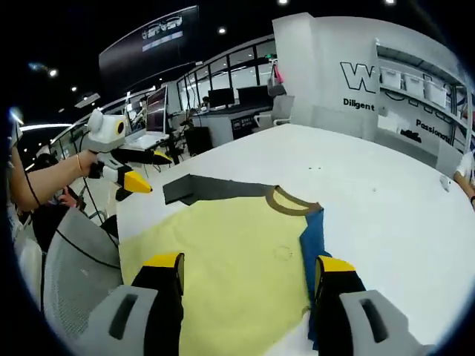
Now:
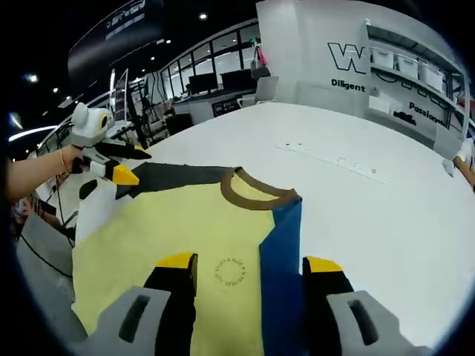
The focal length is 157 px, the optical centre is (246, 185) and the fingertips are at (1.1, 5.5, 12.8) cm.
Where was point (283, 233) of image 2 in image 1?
[313, 230]
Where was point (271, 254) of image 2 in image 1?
[307, 246]
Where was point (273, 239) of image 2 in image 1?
[307, 235]
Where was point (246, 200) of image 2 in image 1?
[285, 209]
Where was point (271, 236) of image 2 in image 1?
[305, 233]
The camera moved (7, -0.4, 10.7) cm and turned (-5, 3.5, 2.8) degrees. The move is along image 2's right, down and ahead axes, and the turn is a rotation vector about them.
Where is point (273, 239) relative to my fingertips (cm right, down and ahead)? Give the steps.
In image 1: (307, 235)
Lens distortion: too large to triangulate
Depth: about 17.8 cm
Right of the camera: about 3.2 cm
Down from the camera: about 6.4 cm
From the fingertips = (right, down, depth) - fingertips = (3.2, 6.4, 17.8) - (1.1, 5.5, 12.8) = (2.1, 0.9, 5.0) cm
Between the fingers? no
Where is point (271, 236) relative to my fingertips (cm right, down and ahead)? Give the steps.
In image 1: (305, 233)
Lens distortion: too large to triangulate
Depth: about 18.2 cm
Right of the camera: about 3.0 cm
Down from the camera: about 6.2 cm
From the fingertips = (right, down, depth) - fingertips = (3.0, 6.2, 18.2) - (1.1, 5.5, 12.8) = (1.9, 0.7, 5.4) cm
Between the fingers? no
